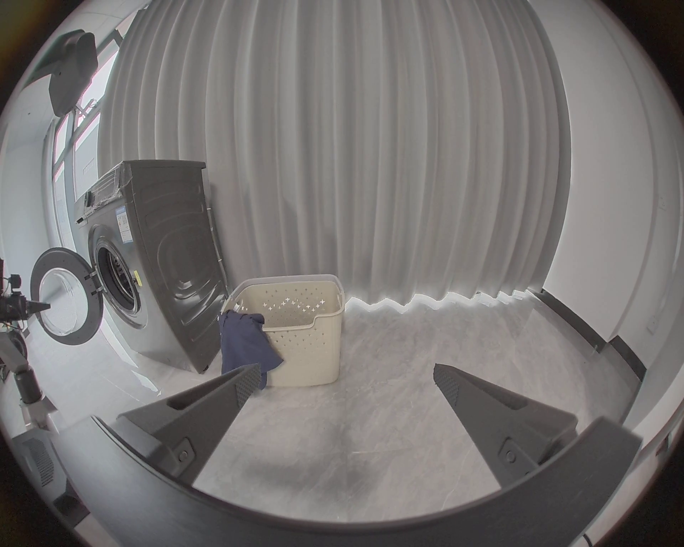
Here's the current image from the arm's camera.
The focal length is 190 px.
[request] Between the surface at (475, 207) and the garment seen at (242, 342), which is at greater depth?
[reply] The surface at (475, 207).
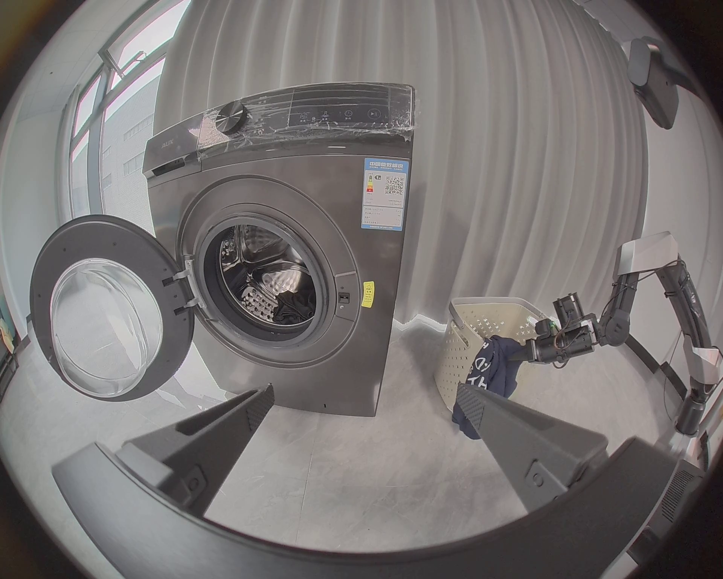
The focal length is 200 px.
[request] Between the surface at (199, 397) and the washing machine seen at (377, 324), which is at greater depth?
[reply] The surface at (199, 397).
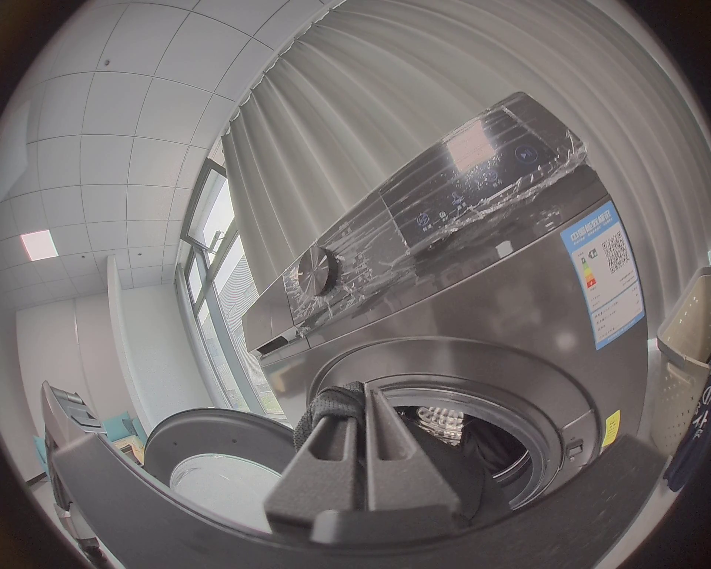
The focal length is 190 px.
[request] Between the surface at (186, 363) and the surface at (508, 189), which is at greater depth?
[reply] The surface at (186, 363).
